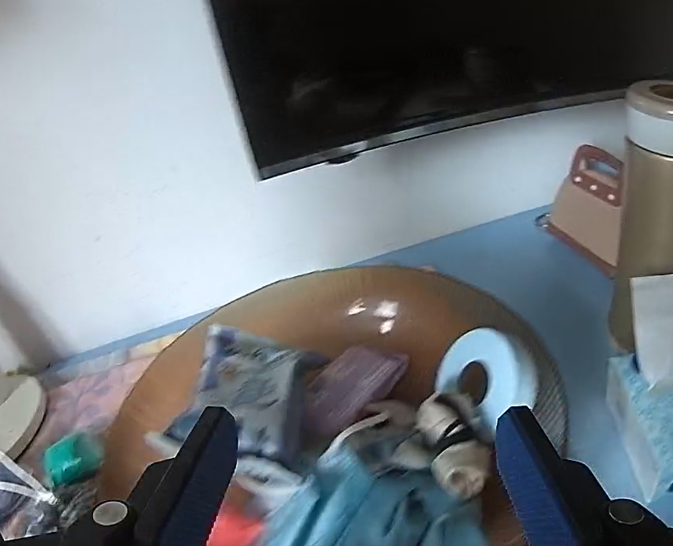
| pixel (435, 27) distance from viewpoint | 309 mm |
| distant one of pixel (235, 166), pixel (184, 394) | pixel (235, 166) |
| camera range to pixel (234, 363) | 314 mm |
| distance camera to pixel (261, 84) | 308 mm |
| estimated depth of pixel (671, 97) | 228 mm |
